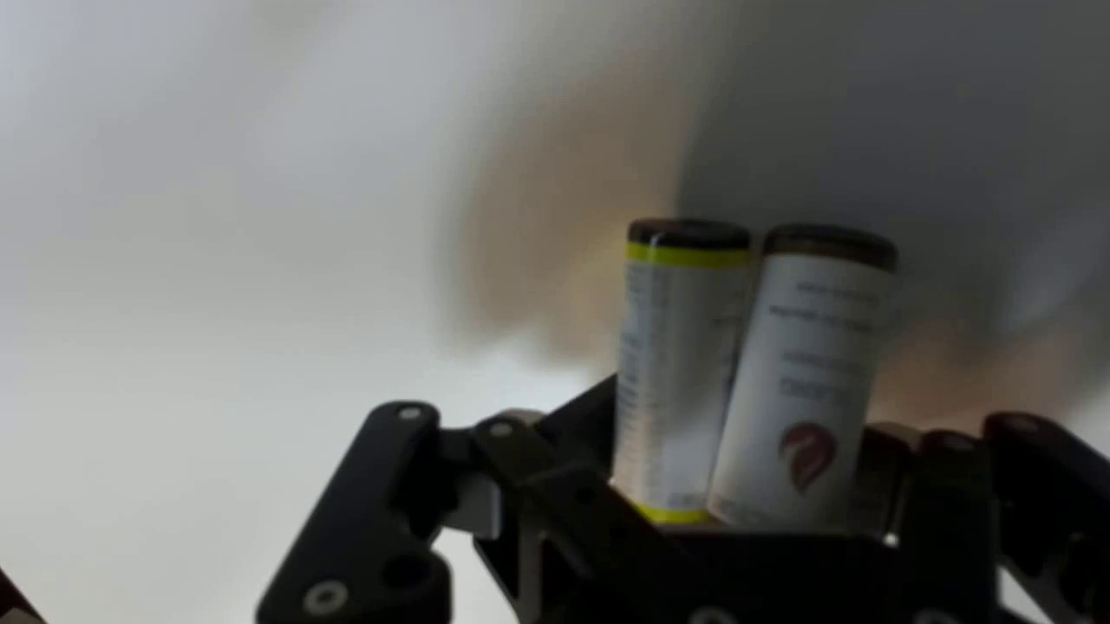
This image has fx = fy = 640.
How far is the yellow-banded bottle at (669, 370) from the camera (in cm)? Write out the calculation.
Actual size ~ 2.2 cm
Edge pixels: (618, 367), (730, 375)
Size in the image = sqrt((730 - 618)**2 + (375 - 367)**2) = 112 px
Distance from the camera = focal length * actual size / size in the image = 640 * 2.2 / 112 = 12.6 cm
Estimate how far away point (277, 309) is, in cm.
16.6
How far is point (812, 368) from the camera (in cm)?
11.6
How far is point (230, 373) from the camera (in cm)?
17.8
